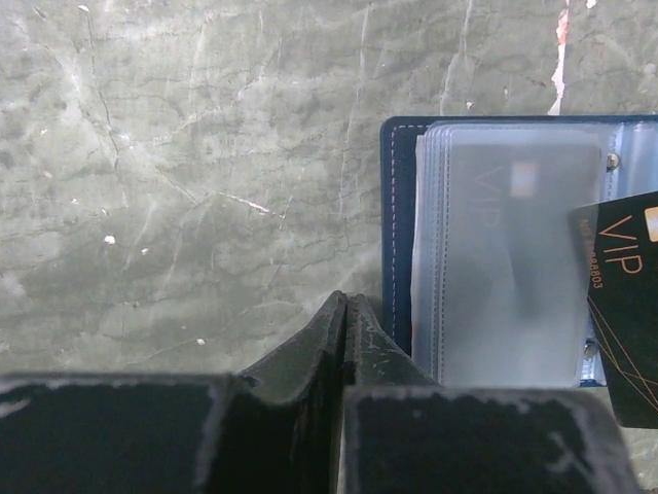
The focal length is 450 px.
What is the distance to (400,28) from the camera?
0.454 feet

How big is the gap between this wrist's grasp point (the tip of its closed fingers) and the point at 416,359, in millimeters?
32

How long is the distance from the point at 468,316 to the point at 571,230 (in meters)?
0.04

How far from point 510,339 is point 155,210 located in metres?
0.13

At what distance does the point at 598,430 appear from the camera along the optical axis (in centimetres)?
3.0

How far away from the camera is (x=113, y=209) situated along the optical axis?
147 millimetres

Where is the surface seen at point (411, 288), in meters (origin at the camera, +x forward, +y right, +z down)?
(0.149, 0.028, 0.014)

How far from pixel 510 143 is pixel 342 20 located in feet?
0.21

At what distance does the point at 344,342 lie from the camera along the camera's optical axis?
0.336 ft

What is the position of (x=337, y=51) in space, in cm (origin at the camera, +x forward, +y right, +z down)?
(13.9, 0.3, -6.1)

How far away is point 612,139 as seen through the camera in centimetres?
13.8

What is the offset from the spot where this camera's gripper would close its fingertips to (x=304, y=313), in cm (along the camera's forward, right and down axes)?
(0.8, -1.5, 0.5)

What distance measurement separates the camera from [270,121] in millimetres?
143

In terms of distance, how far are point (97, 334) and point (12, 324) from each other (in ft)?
0.09

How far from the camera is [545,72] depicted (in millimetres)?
143

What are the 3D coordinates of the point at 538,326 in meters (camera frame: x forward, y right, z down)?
(0.149, 0.073, 0.028)

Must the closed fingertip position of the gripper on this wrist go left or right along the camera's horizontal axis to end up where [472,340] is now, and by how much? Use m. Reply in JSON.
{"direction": "right", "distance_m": 0.043}

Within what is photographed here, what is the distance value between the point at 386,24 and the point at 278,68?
0.04 meters

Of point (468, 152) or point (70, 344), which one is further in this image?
point (70, 344)

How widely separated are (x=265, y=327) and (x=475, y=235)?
7.8 cm

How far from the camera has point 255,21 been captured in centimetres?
13.7

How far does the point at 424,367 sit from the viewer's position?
153 mm

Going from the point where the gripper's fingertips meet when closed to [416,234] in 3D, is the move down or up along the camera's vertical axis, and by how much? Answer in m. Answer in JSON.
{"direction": "up", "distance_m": 0.023}
